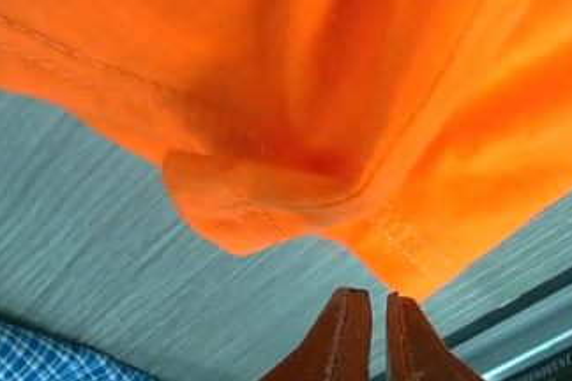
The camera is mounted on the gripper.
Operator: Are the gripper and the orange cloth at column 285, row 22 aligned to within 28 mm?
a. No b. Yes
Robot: a
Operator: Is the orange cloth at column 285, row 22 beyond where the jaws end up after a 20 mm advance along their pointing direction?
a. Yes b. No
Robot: a
